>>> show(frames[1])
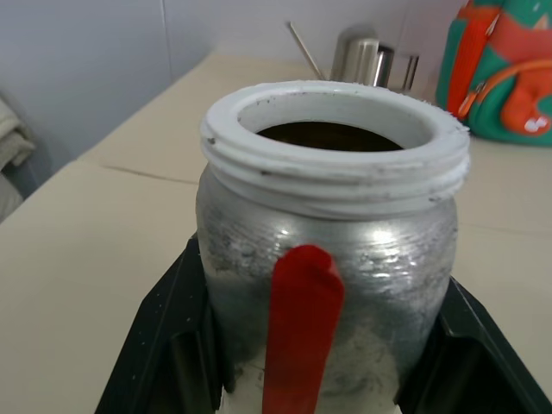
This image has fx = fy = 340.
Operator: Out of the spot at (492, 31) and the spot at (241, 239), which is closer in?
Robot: the spot at (241, 239)
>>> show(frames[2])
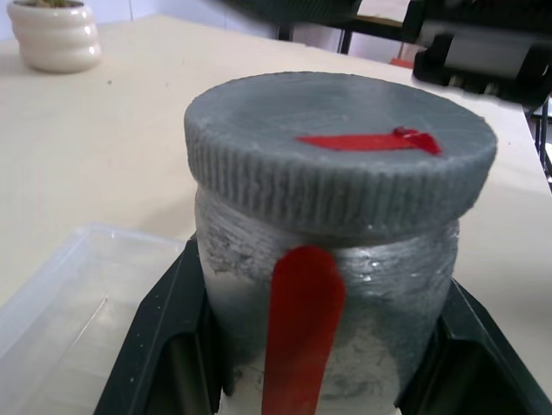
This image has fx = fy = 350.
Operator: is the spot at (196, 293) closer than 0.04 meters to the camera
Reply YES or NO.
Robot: NO
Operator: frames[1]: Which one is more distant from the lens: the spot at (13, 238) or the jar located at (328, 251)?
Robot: the spot at (13, 238)
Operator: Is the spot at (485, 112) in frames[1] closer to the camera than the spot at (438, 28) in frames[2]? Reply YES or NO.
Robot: NO
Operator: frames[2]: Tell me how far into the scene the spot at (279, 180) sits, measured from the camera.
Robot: 0.052 meters
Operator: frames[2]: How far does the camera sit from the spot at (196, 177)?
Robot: 0.057 meters
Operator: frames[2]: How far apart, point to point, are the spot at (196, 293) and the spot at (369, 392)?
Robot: 0.036 meters
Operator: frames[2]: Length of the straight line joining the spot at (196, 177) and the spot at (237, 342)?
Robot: 0.030 meters
